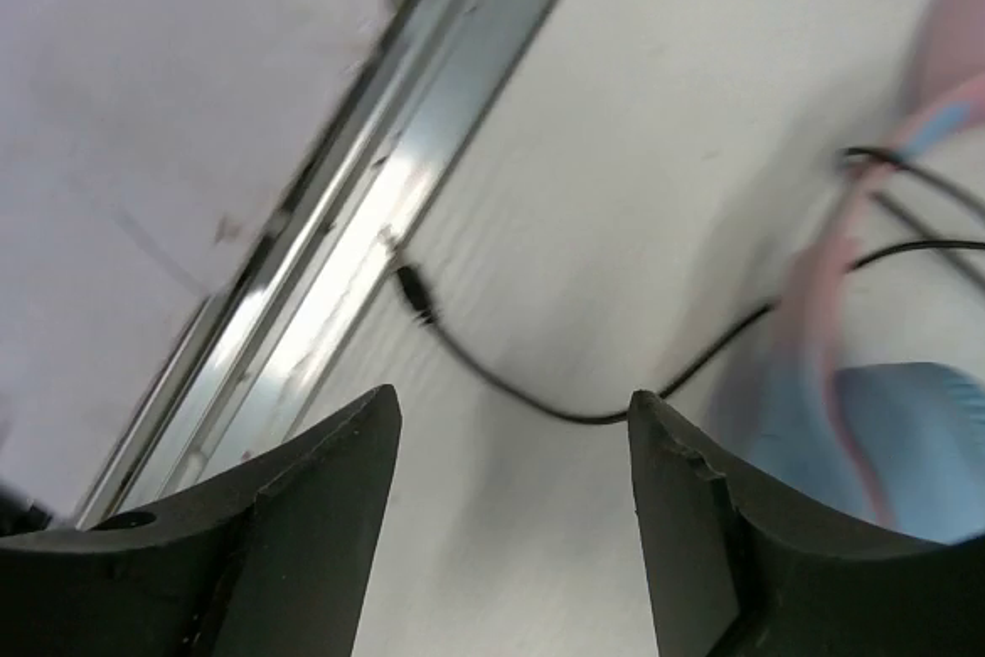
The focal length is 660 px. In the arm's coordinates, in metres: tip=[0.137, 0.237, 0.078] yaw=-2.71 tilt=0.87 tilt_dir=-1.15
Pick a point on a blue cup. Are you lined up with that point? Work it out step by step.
Blue cup: at (935, 443)
Where the gripper would land if lowered vertically: (517, 381)
Gap right in the picture ~ 0.103 m
Gap up in the picture ~ -0.010 m
Picture right, in the arm's axes = (cos(yaw), sin(yaw)) = (cos(-2.71), sin(-2.71)) = (-0.908, -0.418)
Picture up, in the arm's axes = (-sin(yaw), cos(yaw)) = (0.418, -0.908)
Move = gap right * picture right + gap up * picture up = 0.103 * (-0.908, -0.418) + (-0.010) * (0.418, -0.908) = (-0.098, -0.034) m
Goal = tip + move = (0.137, 0.237) + (-0.098, -0.034) = (0.039, 0.203) m
Length of the move = sqrt((-0.098)**2 + (-0.034)**2) = 0.104 m
Lined up (within 0.02 m)? 0.104 >= 0.02, so no
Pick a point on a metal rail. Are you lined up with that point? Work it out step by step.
Metal rail: at (337, 240)
Where the gripper would land if lowered vertically: (517, 381)
Gap right in the picture ~ -0.061 m
Gap up in the picture ~ 0.046 m
Picture right, in the arm's axes = (cos(yaw), sin(yaw)) = (cos(-2.71), sin(-2.71)) = (-0.908, -0.418)
Picture up, in the arm's axes = (-sin(yaw), cos(yaw)) = (0.418, -0.908)
Move = gap right * picture right + gap up * picture up = -0.061 * (-0.908, -0.418) + 0.046 * (0.418, -0.908) = (0.075, -0.016) m
Goal = tip + move = (0.137, 0.237) + (0.075, -0.016) = (0.212, 0.221) m
Length of the move = sqrt(0.075**2 + (-0.016)**2) = 0.077 m
Lined up (within 0.02 m)? 0.077 >= 0.02, so no
